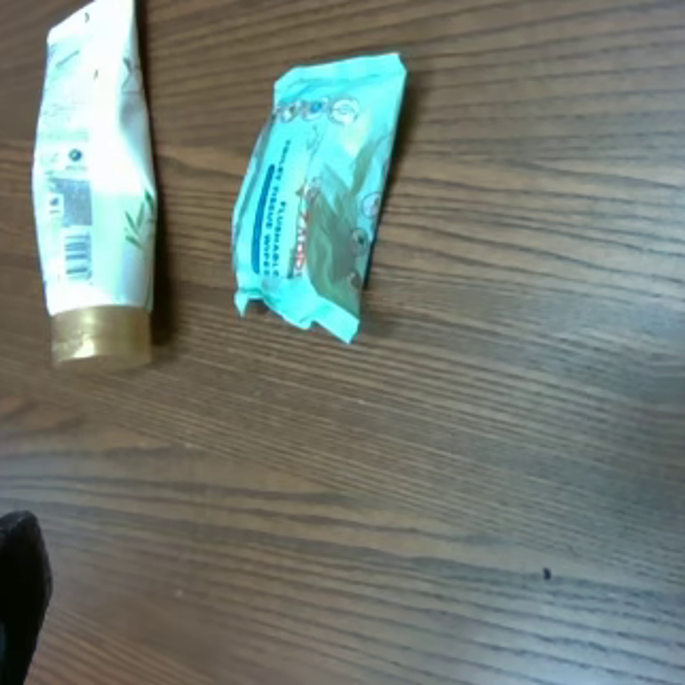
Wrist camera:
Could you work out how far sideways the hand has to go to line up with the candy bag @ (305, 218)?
To line the gripper up with the candy bag @ (305, 218), it needs to move 3.1 centimeters left.
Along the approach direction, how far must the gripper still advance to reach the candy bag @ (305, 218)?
Depth-wise, along the approach, the candy bag @ (305, 218) lies in front of the fingers by 20.6 centimeters.
